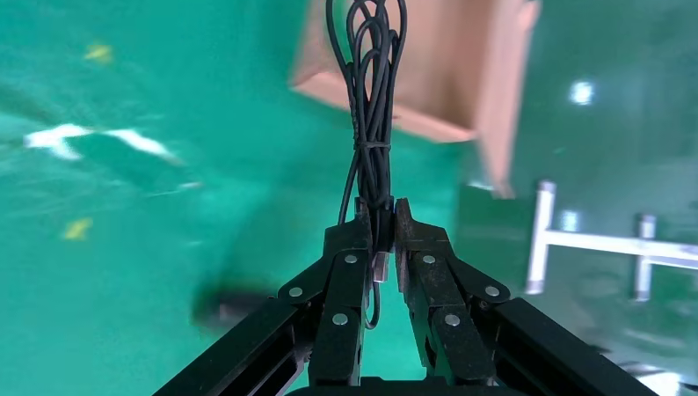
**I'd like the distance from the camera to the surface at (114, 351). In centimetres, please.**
26.4 centimetres

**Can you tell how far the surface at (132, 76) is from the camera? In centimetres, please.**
26.9 centimetres

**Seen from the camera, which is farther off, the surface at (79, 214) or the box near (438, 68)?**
the box near (438, 68)

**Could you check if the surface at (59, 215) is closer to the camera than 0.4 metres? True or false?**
true

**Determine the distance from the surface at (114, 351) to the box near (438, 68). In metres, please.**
0.384 metres

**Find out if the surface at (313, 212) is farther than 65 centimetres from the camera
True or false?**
false

